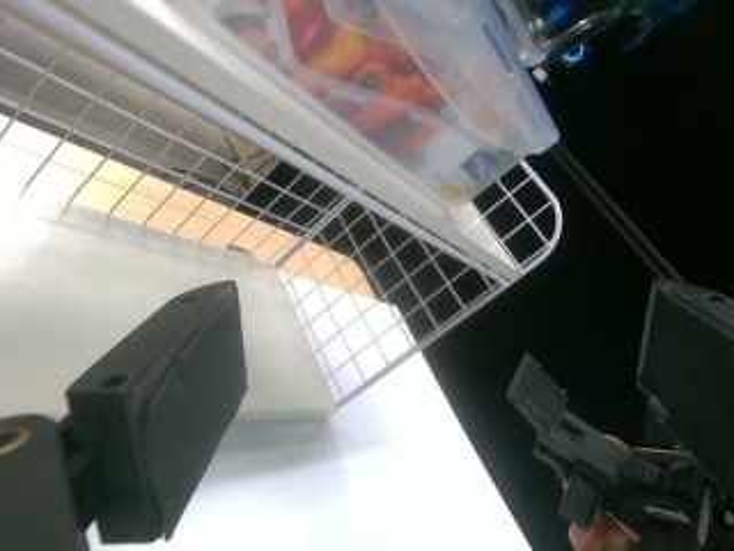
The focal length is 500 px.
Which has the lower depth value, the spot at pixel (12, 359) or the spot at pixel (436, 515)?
the spot at pixel (12, 359)
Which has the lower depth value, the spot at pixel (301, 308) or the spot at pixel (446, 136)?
the spot at pixel (446, 136)
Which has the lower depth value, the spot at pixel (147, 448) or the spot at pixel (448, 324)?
the spot at pixel (147, 448)
